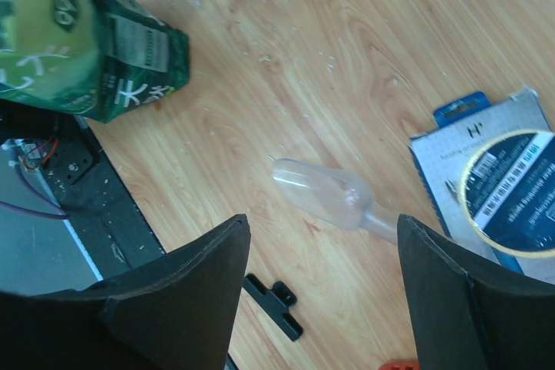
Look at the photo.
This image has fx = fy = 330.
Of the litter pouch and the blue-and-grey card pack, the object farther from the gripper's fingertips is the litter pouch.
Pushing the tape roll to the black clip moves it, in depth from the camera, farther
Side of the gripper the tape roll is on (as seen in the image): right
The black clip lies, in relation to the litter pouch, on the right side of it in the image.
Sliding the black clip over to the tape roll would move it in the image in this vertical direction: up.
